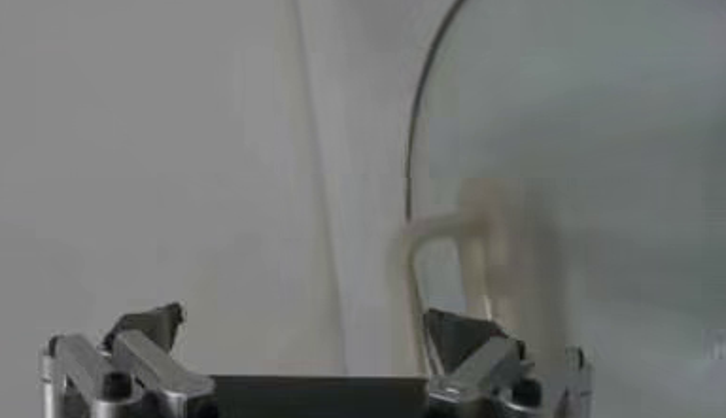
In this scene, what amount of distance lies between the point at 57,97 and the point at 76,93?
0.057 ft

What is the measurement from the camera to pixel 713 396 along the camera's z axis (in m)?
0.221

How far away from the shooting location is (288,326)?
2.023 feet

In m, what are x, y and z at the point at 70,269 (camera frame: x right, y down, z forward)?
(-0.273, 0.057, 0.555)

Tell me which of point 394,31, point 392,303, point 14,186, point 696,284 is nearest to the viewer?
point 696,284

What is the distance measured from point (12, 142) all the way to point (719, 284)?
545mm

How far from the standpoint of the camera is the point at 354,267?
1.857 feet

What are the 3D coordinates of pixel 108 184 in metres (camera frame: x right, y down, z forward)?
(-0.239, -0.022, 0.559)

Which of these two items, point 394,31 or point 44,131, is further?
point 44,131

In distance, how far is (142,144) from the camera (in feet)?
1.855

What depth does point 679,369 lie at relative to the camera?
231 mm

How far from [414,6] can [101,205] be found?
1.179ft

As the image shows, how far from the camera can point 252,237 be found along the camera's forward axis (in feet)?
1.971

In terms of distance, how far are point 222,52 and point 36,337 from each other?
0.320 metres

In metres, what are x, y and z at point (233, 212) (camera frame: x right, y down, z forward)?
(-0.126, 0.004, 0.594)

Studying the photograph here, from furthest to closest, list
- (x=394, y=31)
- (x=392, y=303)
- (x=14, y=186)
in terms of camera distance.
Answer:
(x=14, y=186) > (x=392, y=303) > (x=394, y=31)

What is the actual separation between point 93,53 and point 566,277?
0.464 m

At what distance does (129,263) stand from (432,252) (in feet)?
1.024

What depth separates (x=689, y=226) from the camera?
0.215 m

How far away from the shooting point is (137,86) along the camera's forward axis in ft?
1.838

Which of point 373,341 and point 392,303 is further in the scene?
point 373,341

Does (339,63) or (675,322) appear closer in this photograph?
(675,322)

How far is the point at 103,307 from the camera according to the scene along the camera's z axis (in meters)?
0.566
